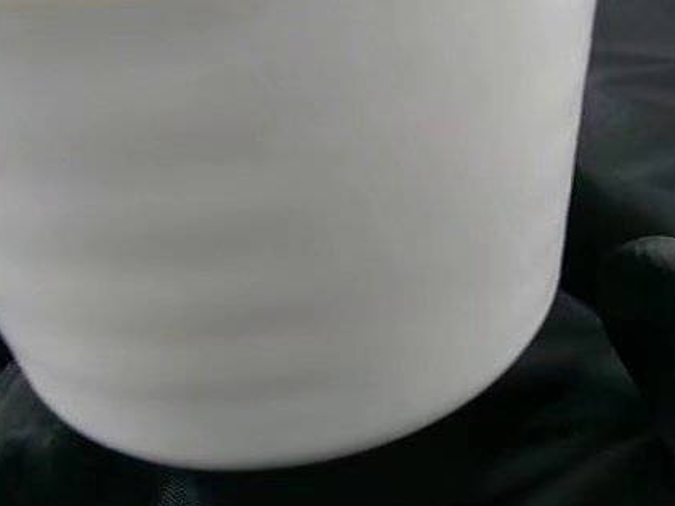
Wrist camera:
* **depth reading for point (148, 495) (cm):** 7.9
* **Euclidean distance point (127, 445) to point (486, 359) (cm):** 3.8
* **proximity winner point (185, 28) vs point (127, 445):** point (185, 28)
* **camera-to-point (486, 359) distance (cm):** 6.7
